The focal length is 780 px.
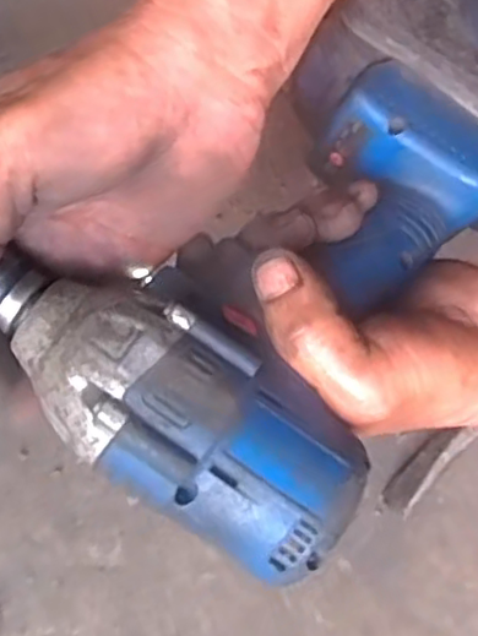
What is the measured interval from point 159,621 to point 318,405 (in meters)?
0.222

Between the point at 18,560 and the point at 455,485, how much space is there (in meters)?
0.238

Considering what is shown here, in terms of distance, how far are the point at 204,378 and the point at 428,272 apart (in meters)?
0.112

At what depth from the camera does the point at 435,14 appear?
0.327 metres

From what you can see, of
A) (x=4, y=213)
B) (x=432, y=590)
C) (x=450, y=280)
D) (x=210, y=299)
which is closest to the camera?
(x=4, y=213)

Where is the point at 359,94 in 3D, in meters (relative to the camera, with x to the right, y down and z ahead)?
(0.048, -0.090, 0.309)

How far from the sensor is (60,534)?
1.402ft

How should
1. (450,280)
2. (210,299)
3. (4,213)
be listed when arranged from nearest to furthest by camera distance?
(4,213) < (210,299) < (450,280)

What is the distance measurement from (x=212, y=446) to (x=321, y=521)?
39mm

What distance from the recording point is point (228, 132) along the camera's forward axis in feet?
0.798

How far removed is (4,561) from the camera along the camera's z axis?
1.395 ft

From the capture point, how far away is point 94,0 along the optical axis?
0.466 metres

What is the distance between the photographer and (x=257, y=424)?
24.6cm

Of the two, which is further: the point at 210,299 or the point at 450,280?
the point at 450,280

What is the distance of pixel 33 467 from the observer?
43.1cm

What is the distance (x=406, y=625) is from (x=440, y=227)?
0.754ft

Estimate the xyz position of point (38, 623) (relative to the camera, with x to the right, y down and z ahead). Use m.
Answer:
(-0.106, 0.159, 0.422)

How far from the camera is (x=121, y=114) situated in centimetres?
22.1

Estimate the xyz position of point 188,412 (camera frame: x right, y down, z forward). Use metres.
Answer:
(-0.016, 0.028, 0.241)

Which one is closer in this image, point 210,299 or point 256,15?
point 256,15

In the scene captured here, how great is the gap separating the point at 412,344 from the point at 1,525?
26.7 centimetres

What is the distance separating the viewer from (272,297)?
26.4 cm
